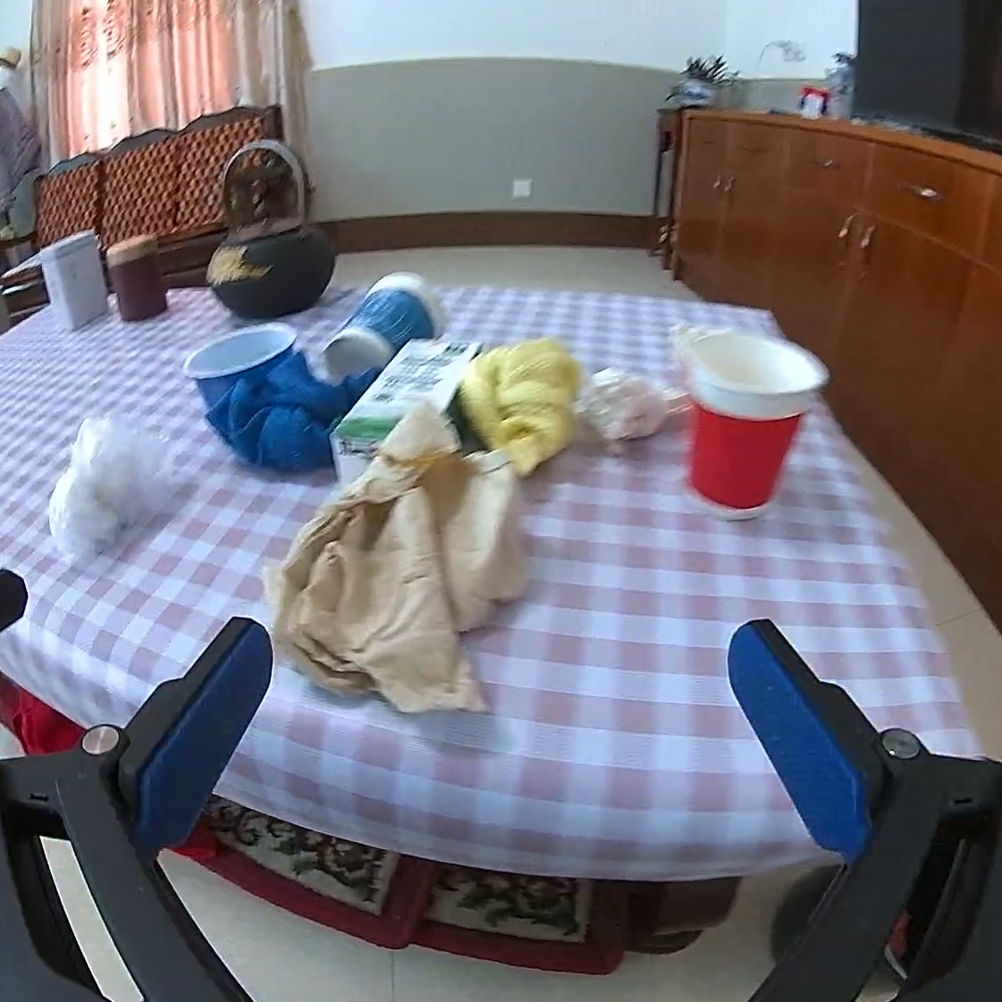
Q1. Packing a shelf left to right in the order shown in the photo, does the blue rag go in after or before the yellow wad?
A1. Before

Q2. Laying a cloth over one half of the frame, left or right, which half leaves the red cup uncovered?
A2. Left

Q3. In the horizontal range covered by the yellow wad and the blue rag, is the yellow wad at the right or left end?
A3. Right

